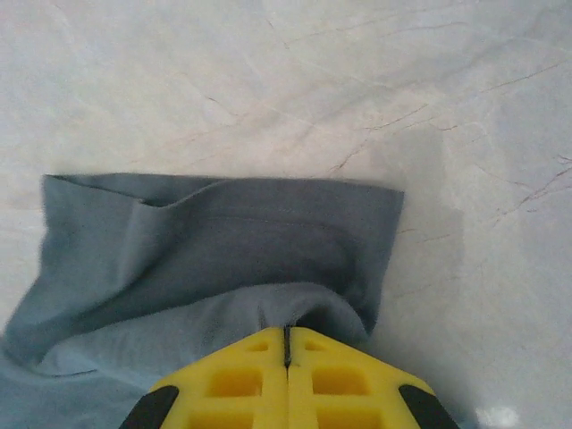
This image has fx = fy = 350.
(1) is point (536, 83) closer than 200 millimeters to the camera
Solution: Yep
(2) Is point (375, 138) more than 70 millimeters from where the picture was taken?
Solution: Yep
(3) Tell me the distance from the viewpoint to point (310, 272). Measure in millimetres. A rough figure will do. Digits only.
Solution: 155
(4) State how much farther from the camera point (84, 189) is than point (508, 15). Measure in millimetres. A rough figure will do. Digits only.
Solution: 68
(5) Checking: how far is point (67, 352) from my camera right now, in millimetres? A rough figure will do. Digits only.
Solution: 189
(6) Give an estimate of the distance between point (67, 352) and point (173, 300). Measure in millimetres. A rough figure will do. Digits only.
Solution: 71
(7) how far between point (536, 83) and point (508, 15)
Measure in millimetres. A rough figure will do. Digits only.
Solution: 26
(8) point (173, 300) further than 300 millimeters from cam
Solution: Nope
